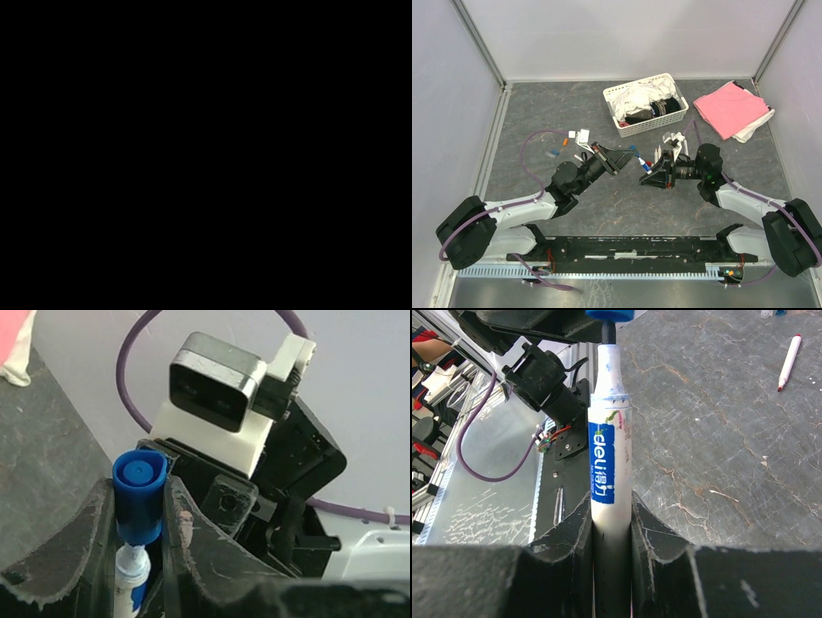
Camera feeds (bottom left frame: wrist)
[INFO] depth reading for the blue pen cap near (x=141, y=485): 13.3 centimeters.
[INFO] point (x=165, y=347) depth value: 72.0 centimeters.
[INFO] est. distance the blue pen cap near (x=141, y=485) to point (x=206, y=565): 5.6 centimeters.
[INFO] estimated depth of point (x=97, y=508): 11.0 centimeters.
[INFO] closer to camera (point (x=206, y=565) vs point (x=65, y=367)): Point (x=206, y=565).
[INFO] closer: point (x=16, y=351) or point (x=259, y=381): Point (x=259, y=381).
[INFO] viewer distance to point (x=134, y=373): 73.4 centimeters.
[INFO] point-to-point distance point (x=97, y=508)–point (x=259, y=381): 13.0 centimeters.
